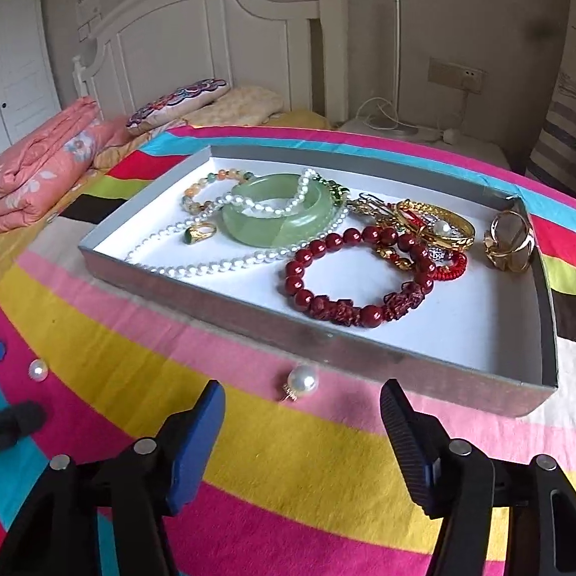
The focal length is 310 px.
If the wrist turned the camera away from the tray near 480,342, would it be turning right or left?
left
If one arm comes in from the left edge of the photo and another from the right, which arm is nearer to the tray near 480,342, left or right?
right
